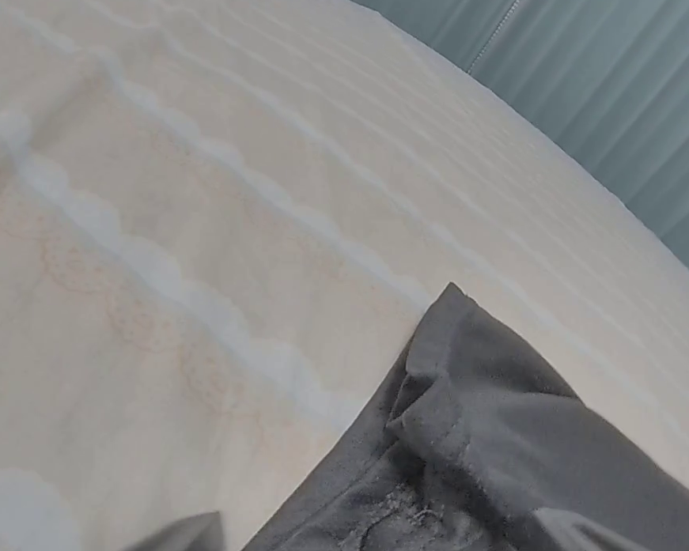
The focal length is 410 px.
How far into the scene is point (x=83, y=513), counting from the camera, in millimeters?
Roughly 72 mm.
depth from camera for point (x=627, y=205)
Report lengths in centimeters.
Its depth is about 136.9 cm.
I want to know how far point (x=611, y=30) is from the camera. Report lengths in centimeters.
114.7 cm or so.
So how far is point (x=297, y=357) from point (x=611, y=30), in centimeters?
It's about 163.3 cm.
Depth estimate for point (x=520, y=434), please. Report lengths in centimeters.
Looks like 13.3 cm.
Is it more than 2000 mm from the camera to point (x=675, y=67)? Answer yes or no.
no
